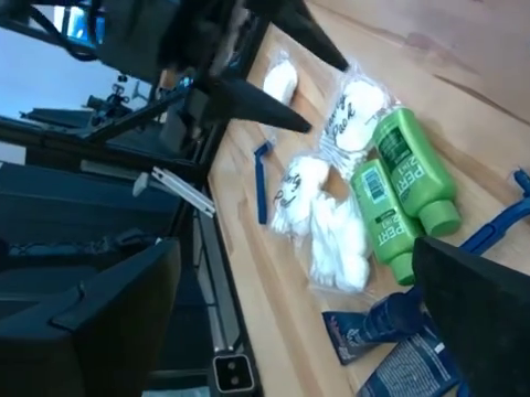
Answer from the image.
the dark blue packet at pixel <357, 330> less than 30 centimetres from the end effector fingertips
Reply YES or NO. YES
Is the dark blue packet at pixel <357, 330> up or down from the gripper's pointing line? down
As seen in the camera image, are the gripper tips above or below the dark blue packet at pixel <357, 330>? above
